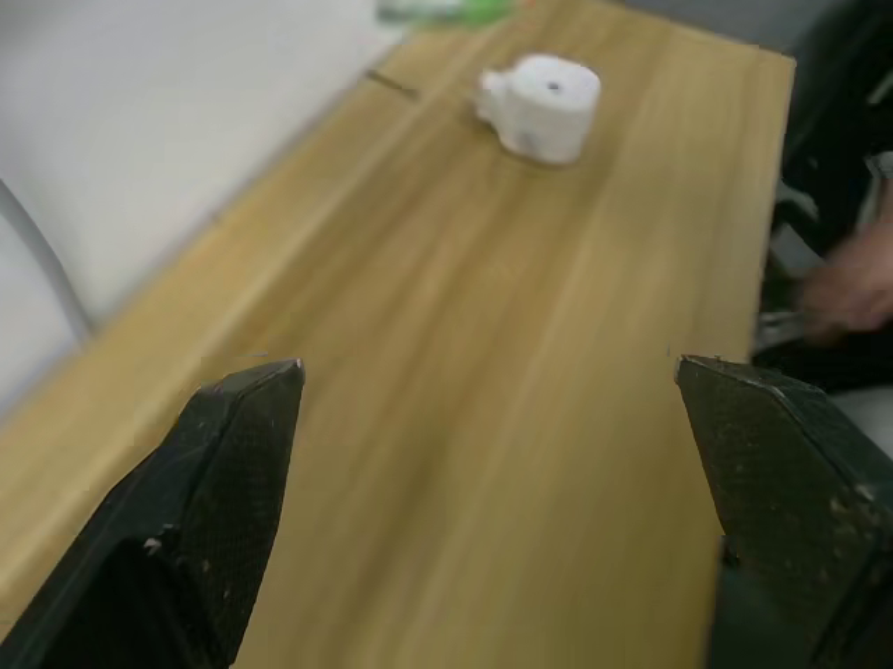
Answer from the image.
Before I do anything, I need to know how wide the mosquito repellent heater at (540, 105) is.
3.1 in
